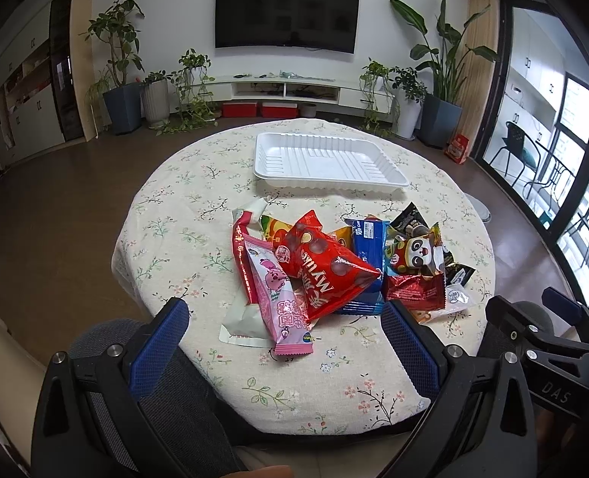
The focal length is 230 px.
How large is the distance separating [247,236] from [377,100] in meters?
2.164

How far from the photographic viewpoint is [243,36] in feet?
4.991

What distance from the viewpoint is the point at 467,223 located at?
0.363 metres

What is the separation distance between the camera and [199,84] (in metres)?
1.609

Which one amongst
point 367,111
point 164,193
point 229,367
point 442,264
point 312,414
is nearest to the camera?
point 312,414

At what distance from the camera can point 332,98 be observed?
6.199 feet

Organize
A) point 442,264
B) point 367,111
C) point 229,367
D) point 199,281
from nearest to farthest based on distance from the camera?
point 229,367
point 442,264
point 199,281
point 367,111

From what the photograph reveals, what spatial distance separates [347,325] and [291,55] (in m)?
2.387

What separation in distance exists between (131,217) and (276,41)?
7.310 feet

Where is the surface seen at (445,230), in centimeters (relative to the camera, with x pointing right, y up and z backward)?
(25.8, 1.4, -34.0)

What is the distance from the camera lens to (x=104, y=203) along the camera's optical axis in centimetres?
106.0

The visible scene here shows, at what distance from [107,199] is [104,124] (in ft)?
5.648

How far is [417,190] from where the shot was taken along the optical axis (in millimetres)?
423

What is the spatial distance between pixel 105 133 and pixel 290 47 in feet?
7.563

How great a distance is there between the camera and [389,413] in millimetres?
140

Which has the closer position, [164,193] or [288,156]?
[164,193]

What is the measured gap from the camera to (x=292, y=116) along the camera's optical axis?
2.012m

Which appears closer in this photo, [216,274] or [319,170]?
[216,274]

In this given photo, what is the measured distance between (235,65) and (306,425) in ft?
8.248

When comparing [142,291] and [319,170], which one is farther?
[319,170]

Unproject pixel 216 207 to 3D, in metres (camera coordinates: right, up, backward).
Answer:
(-0.115, 0.046, -0.328)

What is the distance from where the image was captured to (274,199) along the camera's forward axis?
35.4 centimetres

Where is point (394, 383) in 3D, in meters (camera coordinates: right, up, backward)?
(0.087, -0.125, -0.160)
